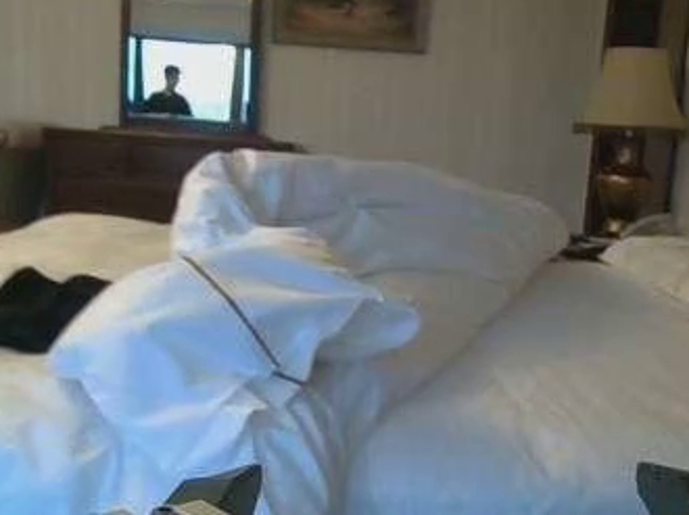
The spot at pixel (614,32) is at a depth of 4.13 metres.
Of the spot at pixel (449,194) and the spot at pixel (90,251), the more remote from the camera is the spot at pixel (90,251).
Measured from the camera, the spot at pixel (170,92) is 4.35 metres away.
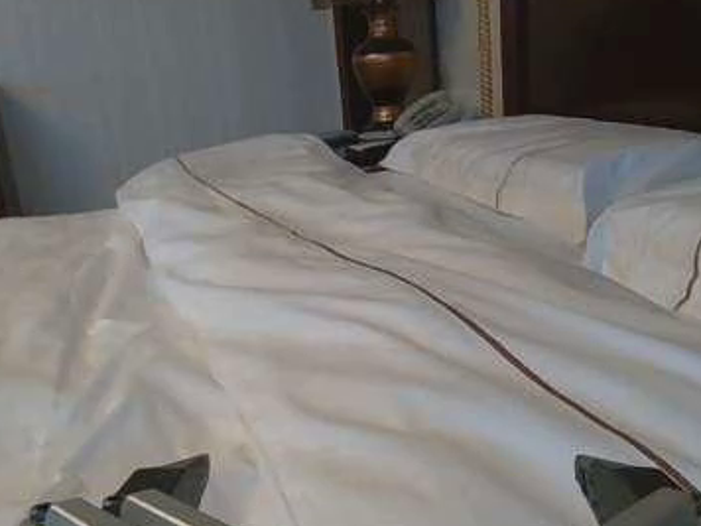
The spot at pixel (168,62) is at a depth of 3.54 metres.
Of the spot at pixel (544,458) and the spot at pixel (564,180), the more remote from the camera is the spot at pixel (564,180).
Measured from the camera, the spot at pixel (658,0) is 1.53 metres away.
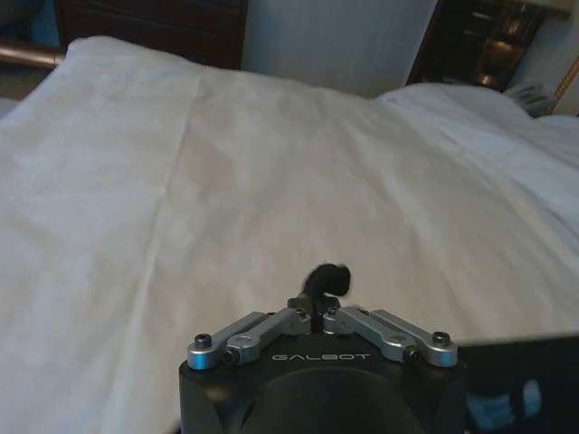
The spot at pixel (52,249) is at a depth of 0.37 metres.
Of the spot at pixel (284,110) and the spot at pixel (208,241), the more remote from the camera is the spot at pixel (284,110).
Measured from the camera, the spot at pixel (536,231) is 0.65 metres away.
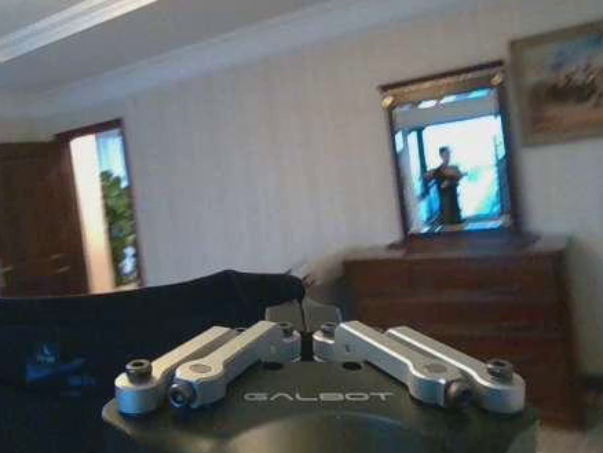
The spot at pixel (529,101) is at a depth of 3.02 metres.
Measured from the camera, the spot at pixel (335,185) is 3.67 metres away.
